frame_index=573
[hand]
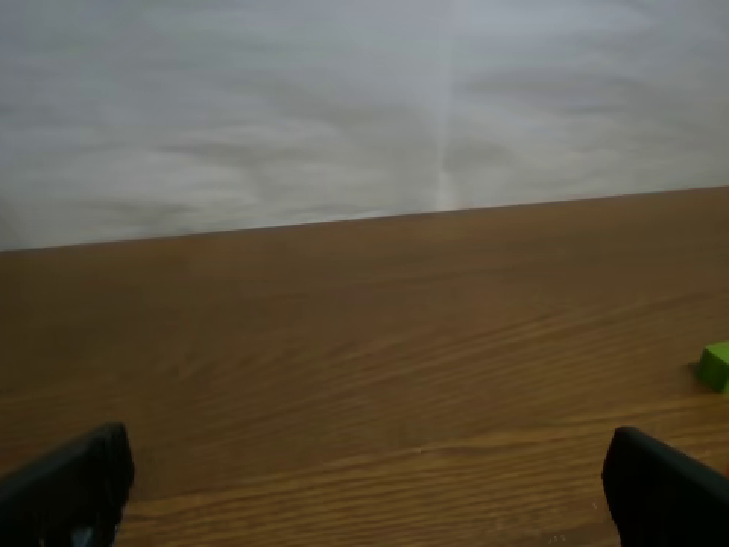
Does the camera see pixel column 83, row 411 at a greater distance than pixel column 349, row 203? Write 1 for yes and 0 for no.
0
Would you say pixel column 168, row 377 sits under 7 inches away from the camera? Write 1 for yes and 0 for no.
0
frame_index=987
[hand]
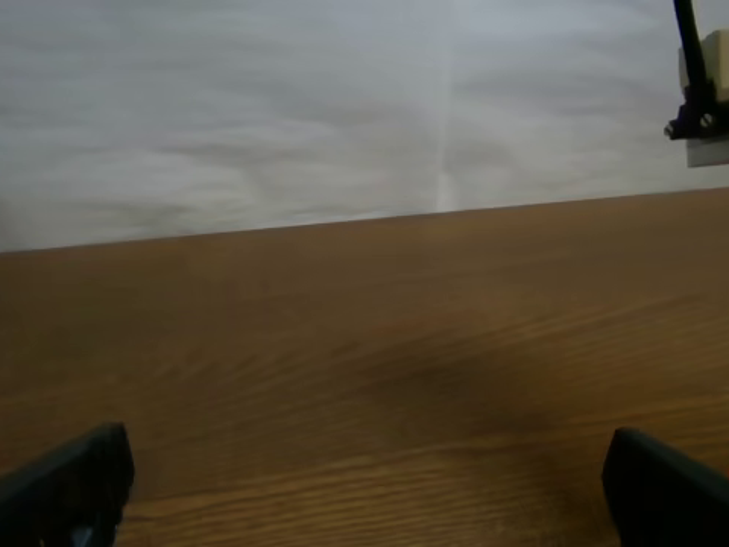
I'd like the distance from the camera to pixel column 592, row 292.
Around 19.6 inches
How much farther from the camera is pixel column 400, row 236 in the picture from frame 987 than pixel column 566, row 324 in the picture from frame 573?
6.7 inches
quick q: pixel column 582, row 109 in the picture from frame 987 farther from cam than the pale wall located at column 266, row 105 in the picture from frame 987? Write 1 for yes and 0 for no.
1
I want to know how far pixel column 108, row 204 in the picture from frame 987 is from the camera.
Around 22.8 inches
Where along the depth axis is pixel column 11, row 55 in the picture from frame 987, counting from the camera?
Around 19.0 inches
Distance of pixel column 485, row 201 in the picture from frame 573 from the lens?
Around 27.3 inches
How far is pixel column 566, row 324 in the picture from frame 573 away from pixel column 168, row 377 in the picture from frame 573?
Around 13.6 inches
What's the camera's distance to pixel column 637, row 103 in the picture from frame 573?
Around 26.4 inches
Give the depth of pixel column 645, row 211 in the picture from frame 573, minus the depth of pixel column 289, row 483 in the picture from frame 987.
15.2 inches
